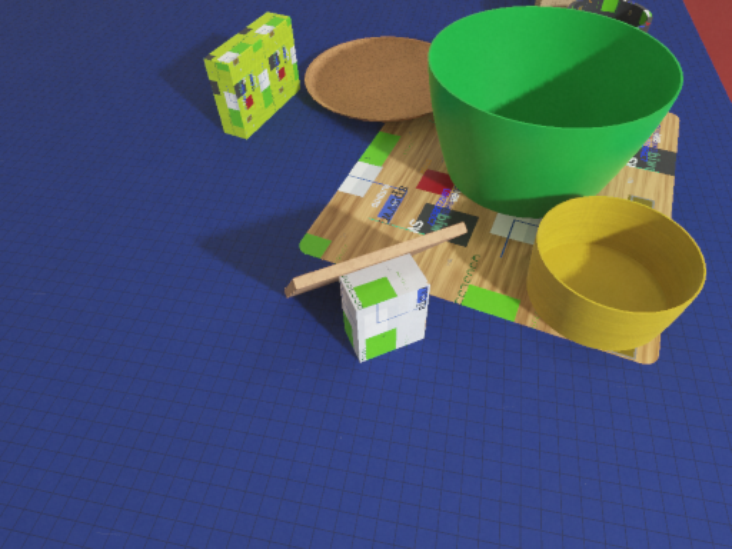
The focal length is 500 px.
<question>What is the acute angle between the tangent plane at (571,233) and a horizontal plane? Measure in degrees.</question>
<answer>84°</answer>
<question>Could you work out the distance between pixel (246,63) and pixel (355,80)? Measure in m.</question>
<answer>0.16 meters</answer>
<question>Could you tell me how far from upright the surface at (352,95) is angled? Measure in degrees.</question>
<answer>90°</answer>
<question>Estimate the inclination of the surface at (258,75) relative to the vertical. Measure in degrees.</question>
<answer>0°</answer>
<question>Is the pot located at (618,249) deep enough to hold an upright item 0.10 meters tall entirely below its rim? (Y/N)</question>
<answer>N</answer>
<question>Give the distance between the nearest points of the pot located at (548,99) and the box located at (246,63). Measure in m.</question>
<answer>0.19 meters</answer>
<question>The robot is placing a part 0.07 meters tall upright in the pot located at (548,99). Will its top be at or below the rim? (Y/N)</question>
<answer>Y</answer>
